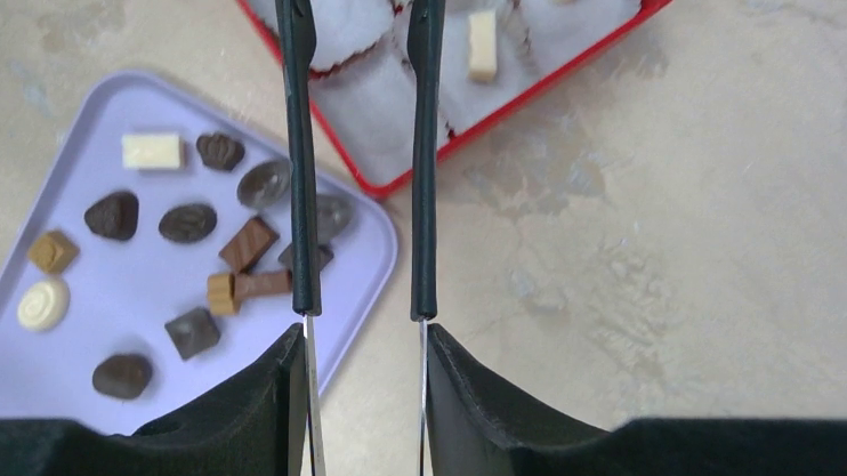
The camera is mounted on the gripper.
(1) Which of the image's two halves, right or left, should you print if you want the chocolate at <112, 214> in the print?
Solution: Left.
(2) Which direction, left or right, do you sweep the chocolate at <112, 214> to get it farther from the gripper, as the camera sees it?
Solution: Left.
